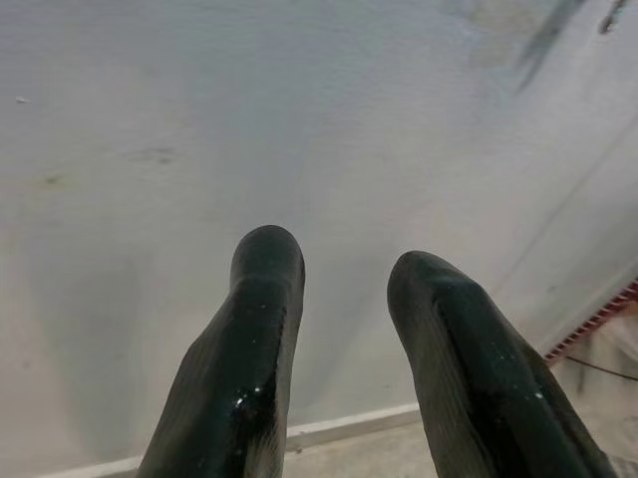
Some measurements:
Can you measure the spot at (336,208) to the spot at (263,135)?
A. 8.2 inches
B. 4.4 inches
B

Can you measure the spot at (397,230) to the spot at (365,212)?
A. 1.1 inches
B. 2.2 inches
B

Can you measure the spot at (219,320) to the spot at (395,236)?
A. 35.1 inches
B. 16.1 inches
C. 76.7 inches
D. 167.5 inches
B

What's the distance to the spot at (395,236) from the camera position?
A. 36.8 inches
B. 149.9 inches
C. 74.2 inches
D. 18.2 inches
D

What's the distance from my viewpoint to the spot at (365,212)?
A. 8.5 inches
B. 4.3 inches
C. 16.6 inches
C

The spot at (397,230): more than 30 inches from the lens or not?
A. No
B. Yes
A

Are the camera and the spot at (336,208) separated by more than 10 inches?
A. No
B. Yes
B

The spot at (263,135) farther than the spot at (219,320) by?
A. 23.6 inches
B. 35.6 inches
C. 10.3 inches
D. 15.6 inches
C

